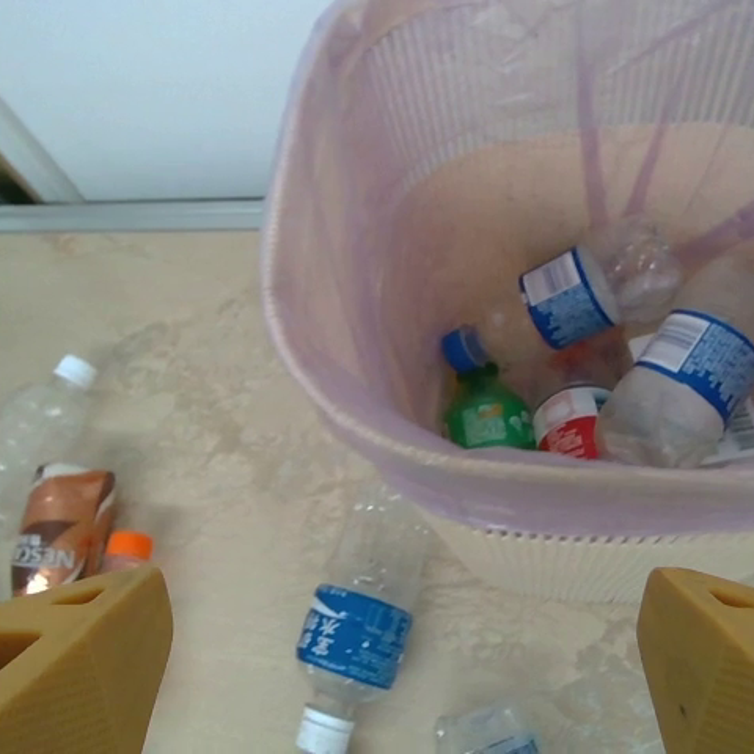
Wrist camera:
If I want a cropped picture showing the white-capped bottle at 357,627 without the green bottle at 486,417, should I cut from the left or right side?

Right.

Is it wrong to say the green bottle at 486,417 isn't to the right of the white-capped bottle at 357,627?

Yes.

